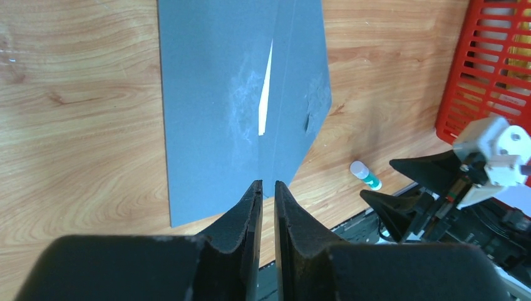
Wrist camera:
lateral correction for the green glue stick located at (360, 170) ... right
axial distance tip to the green glue stick located at (360, 170) (inches) ... 5.4
